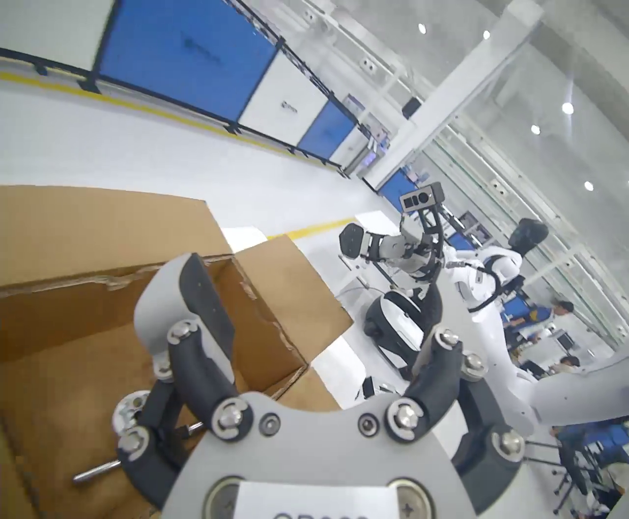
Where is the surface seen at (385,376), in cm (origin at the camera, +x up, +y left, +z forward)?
(-85.5, -47.7, 170.4)

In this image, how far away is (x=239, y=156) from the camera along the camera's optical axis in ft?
8.377

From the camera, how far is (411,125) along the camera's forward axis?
19.857 ft

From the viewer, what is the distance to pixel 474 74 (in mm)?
5133

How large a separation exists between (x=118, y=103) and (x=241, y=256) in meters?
2.282

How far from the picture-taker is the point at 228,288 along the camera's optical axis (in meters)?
0.418

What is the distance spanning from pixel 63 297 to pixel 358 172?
682.1cm

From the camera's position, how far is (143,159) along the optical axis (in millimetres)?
1535

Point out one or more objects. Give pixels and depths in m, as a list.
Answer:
- white square pillar (443, 99): 5.575 m

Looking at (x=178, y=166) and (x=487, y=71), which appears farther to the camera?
(x=487, y=71)

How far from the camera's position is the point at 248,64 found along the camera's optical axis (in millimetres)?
2288

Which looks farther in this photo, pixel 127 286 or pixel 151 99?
pixel 151 99

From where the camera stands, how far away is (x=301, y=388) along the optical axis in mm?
333

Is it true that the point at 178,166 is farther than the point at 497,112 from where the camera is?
No

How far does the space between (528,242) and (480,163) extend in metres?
7.070

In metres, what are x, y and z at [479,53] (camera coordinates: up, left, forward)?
(4.777, -3.664, 4.969)

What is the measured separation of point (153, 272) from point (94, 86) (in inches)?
92.94

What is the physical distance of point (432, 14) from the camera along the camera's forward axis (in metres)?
5.628
